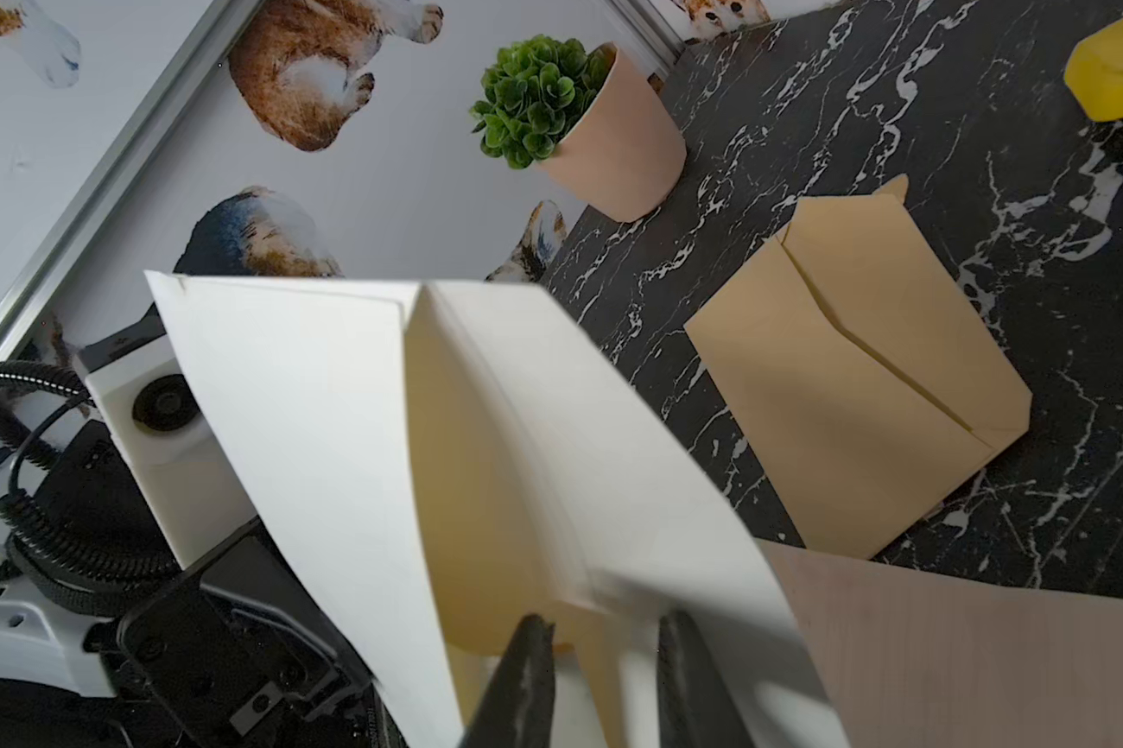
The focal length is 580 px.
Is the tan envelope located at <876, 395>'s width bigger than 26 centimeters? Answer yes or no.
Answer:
no
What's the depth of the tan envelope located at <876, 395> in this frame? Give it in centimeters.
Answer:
30.7 centimeters
